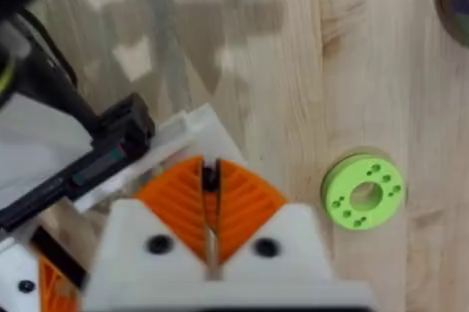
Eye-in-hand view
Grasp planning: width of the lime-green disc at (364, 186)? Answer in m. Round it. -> Approx. 0.09 metres.
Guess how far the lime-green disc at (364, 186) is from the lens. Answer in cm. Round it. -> Approx. 42 centimetres.
